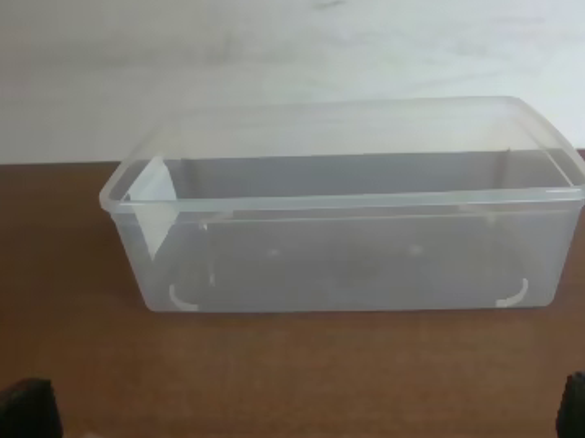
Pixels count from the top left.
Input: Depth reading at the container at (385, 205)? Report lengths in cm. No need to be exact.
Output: about 33 cm
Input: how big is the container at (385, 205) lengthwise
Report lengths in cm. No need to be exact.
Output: about 30 cm
